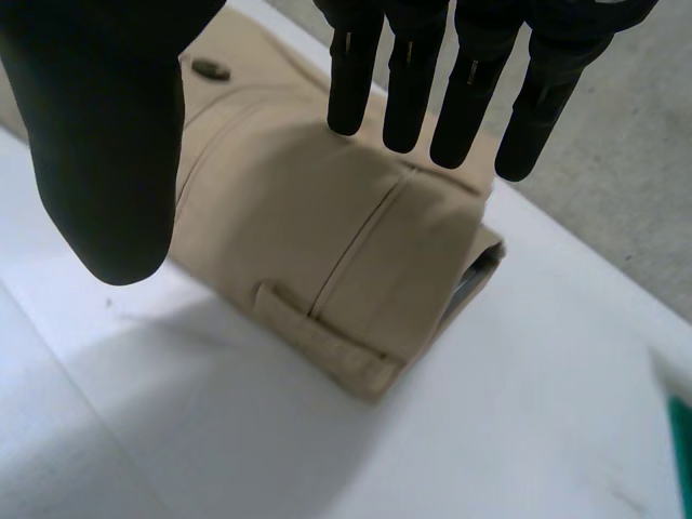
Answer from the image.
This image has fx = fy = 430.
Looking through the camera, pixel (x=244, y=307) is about 17.1 centimeters away.
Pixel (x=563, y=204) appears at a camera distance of 53.3 centimeters.
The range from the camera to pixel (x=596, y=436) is 22.3 centimeters.
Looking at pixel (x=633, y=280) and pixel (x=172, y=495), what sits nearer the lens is pixel (x=172, y=495).
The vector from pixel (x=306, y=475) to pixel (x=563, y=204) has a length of 51.1 centimeters.
